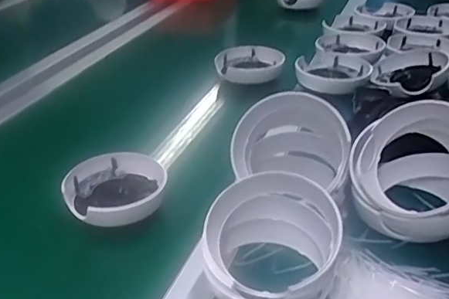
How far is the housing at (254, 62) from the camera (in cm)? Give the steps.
Edge pixels: (214, 64), (283, 64)
Real span ≈ 12.6 cm
Apparent span = 283 − 214 = 69 px
Focal length ≈ 500 px
Depth = focal length × real span / apparent span = 500 × 12.6 / 69 = 91.3 cm
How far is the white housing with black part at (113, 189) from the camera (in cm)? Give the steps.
Edge pixels: (61, 189), (164, 189)
Real span ≈ 12.0 cm
Apparent span = 164 − 61 = 103 px
Depth = focal length × real span / apparent span = 500 × 12.0 / 103 = 58.3 cm
